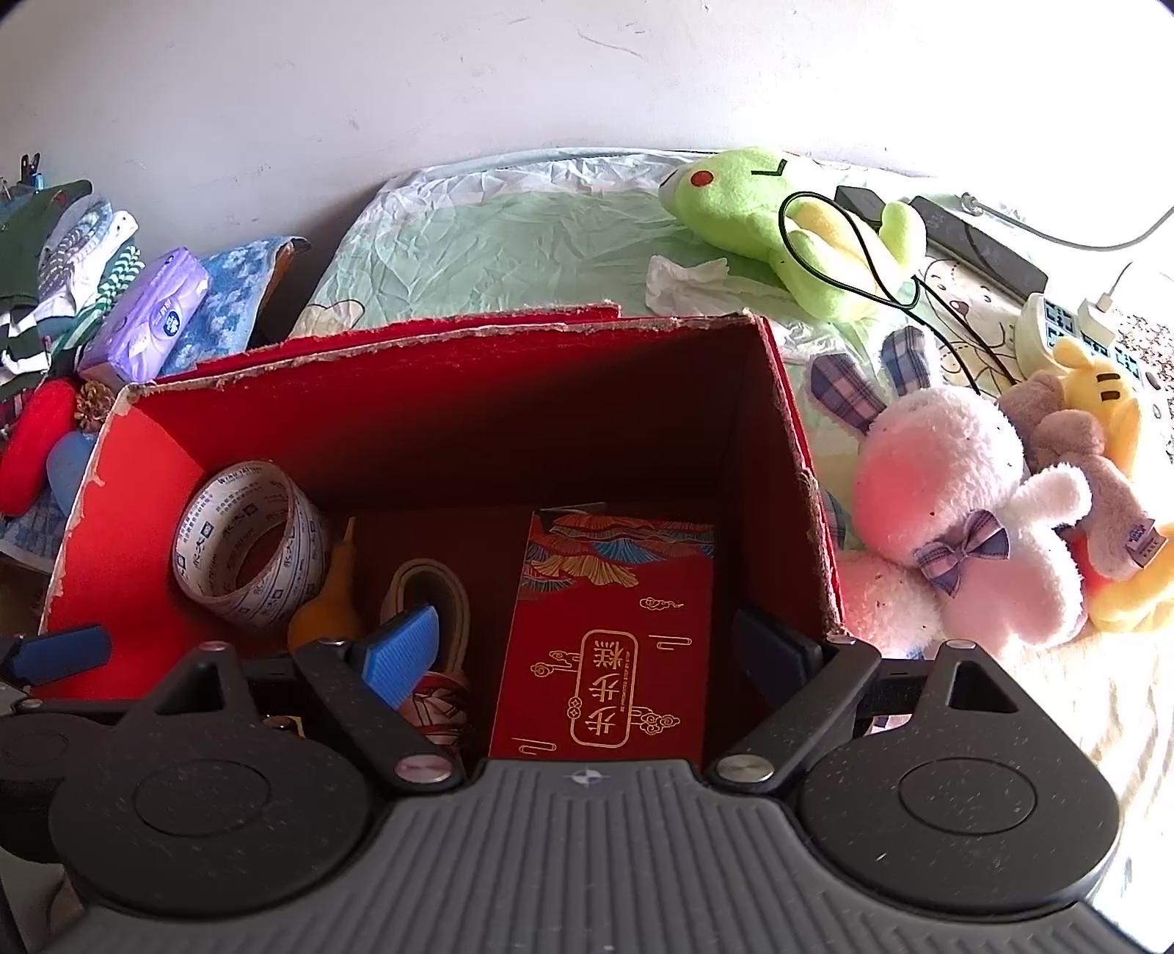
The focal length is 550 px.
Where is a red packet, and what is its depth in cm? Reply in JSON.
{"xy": [605, 674], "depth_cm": 21.3}
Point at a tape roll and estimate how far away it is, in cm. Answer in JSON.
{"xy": [250, 498], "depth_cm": 28.3}
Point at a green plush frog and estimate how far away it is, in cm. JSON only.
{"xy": [727, 197], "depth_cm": 36.0}
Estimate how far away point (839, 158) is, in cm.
51.1
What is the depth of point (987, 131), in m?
0.43
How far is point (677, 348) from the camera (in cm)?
20.4
